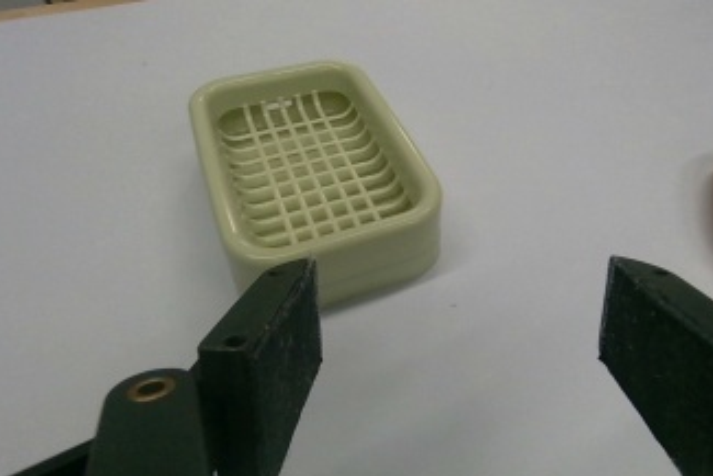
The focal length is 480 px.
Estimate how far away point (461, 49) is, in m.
0.317
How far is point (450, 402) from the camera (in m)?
0.165
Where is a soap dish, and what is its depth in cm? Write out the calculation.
Pixel: (314, 183)
Opposite edges: (213, 210), (418, 152)
Span in pixels = √((418 - 213)² + (210 - 152)²) = 213 px
True span ≈ 8.4 cm
Depth = focal length × true span / span in pixels = 480 × 8.4 / 213 = 18.9 cm
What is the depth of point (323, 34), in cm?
32.3
